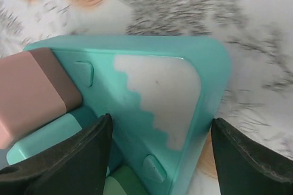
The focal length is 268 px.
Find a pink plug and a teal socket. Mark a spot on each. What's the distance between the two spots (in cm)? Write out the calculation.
Pink plug: at (14, 96), depth ≈ 13.0 cm
Teal socket: at (170, 96), depth ≈ 12.3 cm
Gap across the image ≈ 7.6 cm
Depth gap = 13.0 - 12.3 = 0.7 cm
Straight-line distance = √(gap across the image² + depth gap²) = √(7.6² + 0.7²) = 7.6 cm
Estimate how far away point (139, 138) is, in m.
0.141
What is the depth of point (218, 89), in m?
0.132
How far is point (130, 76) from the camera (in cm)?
13.0
